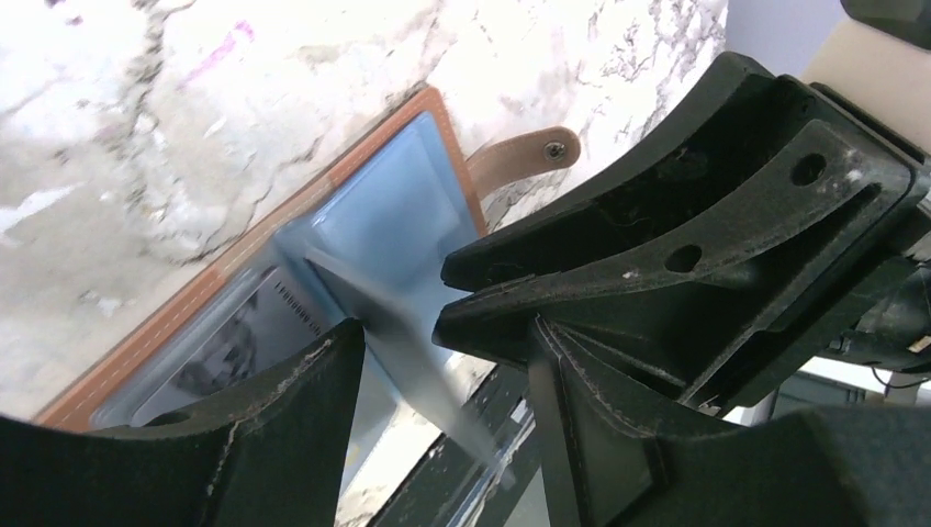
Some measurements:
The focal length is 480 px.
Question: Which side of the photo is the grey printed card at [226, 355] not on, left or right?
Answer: Right.

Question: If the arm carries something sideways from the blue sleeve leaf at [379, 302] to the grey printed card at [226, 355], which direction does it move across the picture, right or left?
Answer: Left.

